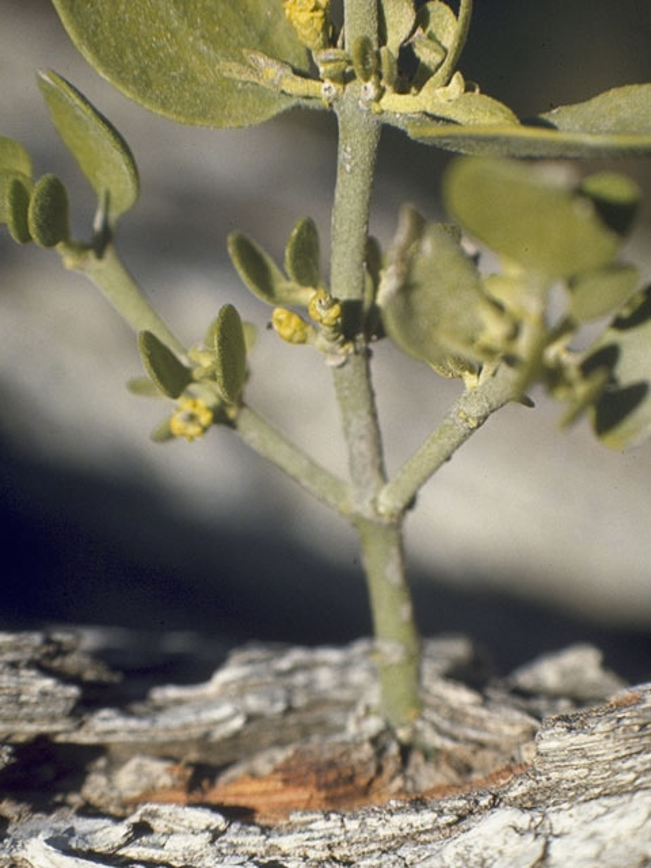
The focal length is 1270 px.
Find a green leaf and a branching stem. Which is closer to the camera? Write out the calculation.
Green leaf: pixel (528, 217), depth ≈ 9.3 cm
Branching stem: pixel (448, 438), depth ≈ 12.8 cm
Comparison: 9.3 < 12.8
Closer: green leaf
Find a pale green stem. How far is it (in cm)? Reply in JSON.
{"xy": [351, 292], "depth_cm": 13.0}
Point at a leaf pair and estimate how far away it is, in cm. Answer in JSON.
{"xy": [431, 296], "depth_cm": 10.6}
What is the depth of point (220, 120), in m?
0.126
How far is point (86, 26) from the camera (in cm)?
12.0
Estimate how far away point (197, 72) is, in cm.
12.6
